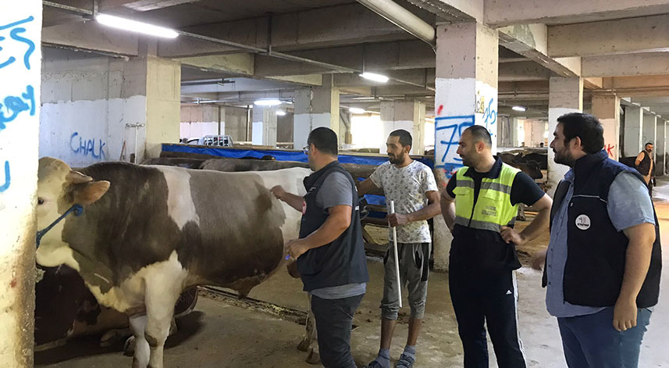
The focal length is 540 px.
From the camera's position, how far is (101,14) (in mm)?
8016

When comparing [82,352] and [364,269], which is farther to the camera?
[82,352]

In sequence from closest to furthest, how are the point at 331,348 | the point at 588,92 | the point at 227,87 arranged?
1. the point at 331,348
2. the point at 588,92
3. the point at 227,87

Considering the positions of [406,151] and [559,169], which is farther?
[559,169]

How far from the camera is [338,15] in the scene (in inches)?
388

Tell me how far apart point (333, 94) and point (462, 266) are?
14.4 m

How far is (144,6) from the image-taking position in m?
8.15

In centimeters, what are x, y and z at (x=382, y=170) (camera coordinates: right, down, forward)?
(40, -11, 452)

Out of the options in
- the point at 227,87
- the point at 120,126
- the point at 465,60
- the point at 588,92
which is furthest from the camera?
the point at 227,87

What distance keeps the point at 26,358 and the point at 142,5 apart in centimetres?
709

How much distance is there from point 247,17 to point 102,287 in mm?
8463

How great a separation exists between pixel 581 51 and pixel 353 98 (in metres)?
14.5

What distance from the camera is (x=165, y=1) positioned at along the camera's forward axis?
781cm

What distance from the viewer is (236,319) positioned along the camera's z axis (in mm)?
5297

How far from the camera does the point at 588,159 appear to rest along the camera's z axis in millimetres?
2693

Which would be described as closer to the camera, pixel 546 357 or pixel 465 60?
pixel 546 357

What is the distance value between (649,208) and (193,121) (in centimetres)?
2983

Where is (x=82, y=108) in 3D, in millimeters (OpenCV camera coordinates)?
(-5994, -1781, 12938)

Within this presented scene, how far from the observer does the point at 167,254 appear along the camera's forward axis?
3561 millimetres

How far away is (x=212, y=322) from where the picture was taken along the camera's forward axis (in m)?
5.20

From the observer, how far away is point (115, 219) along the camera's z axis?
348cm

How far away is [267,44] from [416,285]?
7757 mm

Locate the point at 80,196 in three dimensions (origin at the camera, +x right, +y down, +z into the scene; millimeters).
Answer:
(-1509, 74, 3227)
